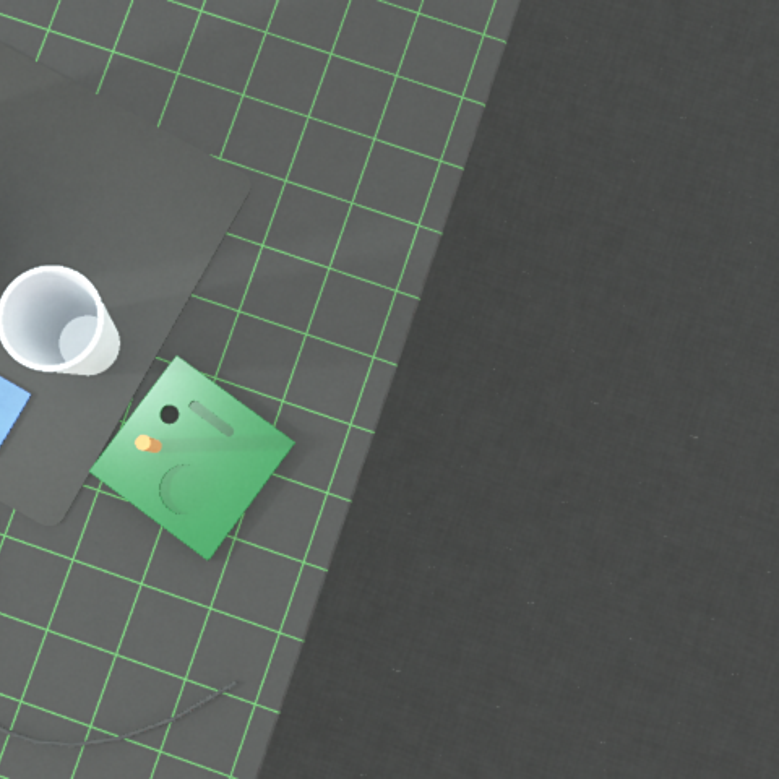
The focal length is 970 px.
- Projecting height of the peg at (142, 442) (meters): 0.052 meters
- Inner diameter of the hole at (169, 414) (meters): 0.015 meters
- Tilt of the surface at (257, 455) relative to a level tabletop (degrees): 0 deg
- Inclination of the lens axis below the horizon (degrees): 82 deg
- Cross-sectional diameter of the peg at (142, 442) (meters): 0.010 meters
